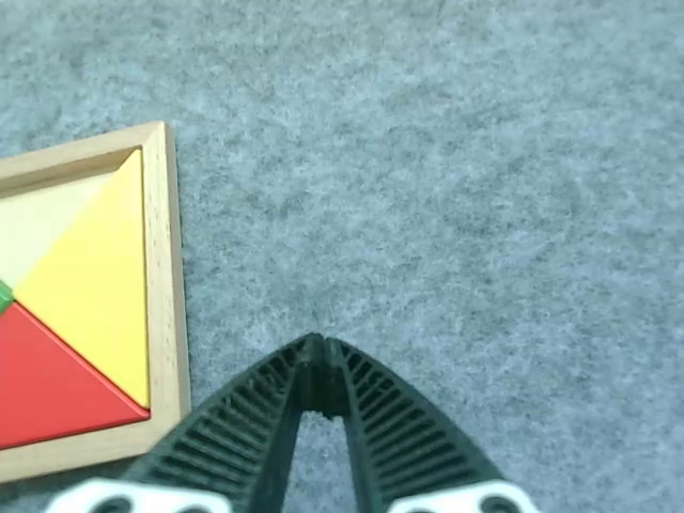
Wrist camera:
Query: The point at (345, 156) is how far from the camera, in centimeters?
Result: approx. 17.7cm
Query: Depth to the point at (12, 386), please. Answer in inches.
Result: approx. 6.1in
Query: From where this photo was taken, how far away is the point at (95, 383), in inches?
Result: approx. 5.9in
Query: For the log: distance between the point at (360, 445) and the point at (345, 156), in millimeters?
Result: approx. 113mm
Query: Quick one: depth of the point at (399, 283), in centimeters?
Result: approx. 15.8cm
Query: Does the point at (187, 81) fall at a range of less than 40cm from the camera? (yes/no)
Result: yes
